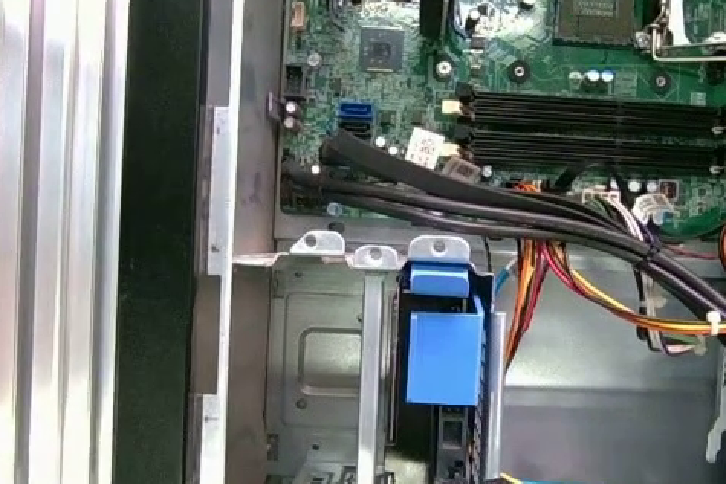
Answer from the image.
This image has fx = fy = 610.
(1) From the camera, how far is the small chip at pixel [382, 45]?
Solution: around 307 mm
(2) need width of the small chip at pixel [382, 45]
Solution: around 21 mm
